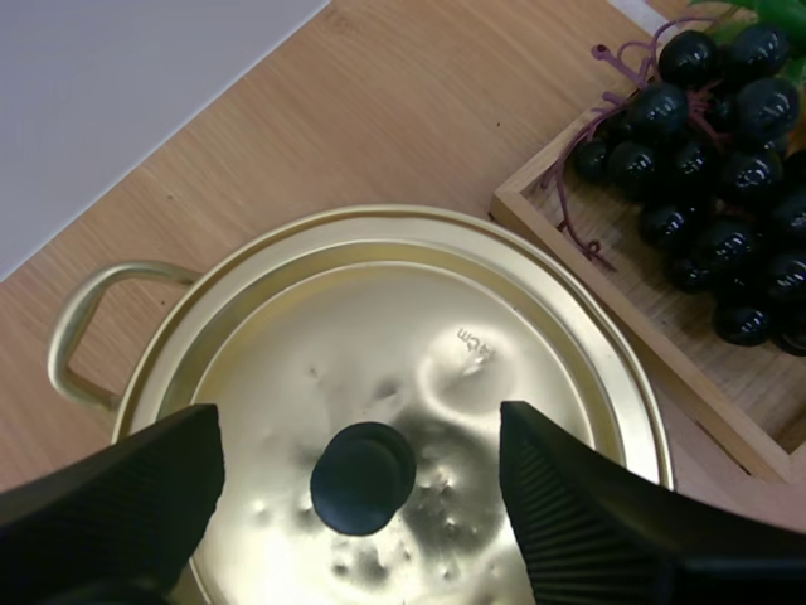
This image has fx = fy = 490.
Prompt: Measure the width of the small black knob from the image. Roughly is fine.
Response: roughly 25 mm

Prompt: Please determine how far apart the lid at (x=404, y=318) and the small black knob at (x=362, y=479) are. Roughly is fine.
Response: The distance is about 55 mm.

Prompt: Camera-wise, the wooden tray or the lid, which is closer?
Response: The lid, it seems.

